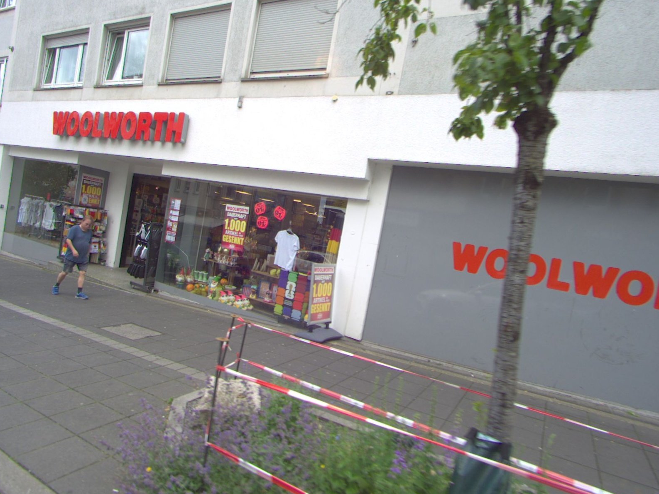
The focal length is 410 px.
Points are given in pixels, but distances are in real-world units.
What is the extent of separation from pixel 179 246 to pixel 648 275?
8.47 metres

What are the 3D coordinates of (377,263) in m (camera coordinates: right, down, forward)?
(0.75, 0.26, 6.55)

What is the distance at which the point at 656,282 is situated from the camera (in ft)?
16.2

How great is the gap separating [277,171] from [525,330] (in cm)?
578

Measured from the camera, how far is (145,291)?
900 centimetres

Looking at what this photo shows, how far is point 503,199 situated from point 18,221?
14222mm

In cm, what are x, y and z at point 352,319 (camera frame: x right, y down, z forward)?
(36, 115, 668)

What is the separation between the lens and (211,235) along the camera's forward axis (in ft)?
34.4

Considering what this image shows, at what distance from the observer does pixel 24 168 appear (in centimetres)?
1270

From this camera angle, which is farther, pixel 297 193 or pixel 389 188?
pixel 297 193

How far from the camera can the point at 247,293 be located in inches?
329

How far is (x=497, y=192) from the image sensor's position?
5814 mm

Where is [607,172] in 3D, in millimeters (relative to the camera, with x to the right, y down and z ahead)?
(3232, -825, 4979)

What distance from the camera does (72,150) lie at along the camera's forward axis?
10.2 m

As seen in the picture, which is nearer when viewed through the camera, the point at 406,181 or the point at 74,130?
the point at 406,181

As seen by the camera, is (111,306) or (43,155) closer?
(111,306)

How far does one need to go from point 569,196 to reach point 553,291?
117 centimetres

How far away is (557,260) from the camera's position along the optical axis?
545 cm

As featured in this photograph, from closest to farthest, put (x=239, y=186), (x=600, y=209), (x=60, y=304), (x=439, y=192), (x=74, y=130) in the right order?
(x=600, y=209), (x=439, y=192), (x=60, y=304), (x=239, y=186), (x=74, y=130)

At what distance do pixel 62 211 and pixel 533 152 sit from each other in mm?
13095

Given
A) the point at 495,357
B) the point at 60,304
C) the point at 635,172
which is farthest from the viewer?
the point at 60,304

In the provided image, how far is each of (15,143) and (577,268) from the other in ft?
46.7

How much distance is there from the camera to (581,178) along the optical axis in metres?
5.30
